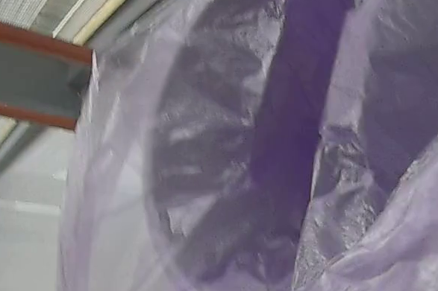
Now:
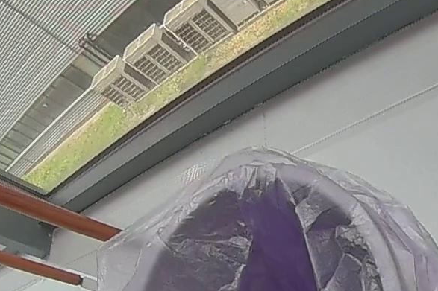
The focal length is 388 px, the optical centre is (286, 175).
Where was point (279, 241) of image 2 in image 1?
[323, 20]
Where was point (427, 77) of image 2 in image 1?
out of view
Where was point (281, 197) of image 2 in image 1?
out of view
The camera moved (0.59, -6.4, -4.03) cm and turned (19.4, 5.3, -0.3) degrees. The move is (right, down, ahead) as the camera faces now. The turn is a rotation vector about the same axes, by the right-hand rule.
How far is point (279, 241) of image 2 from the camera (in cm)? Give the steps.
Match in image 1: (323, 20)
Lens distortion: too large to triangulate
Estimated depth ≈ 29.1 cm
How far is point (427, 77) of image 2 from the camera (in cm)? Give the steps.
Match in image 1: out of view, so can't triangulate
Estimated depth ≈ 51.3 cm
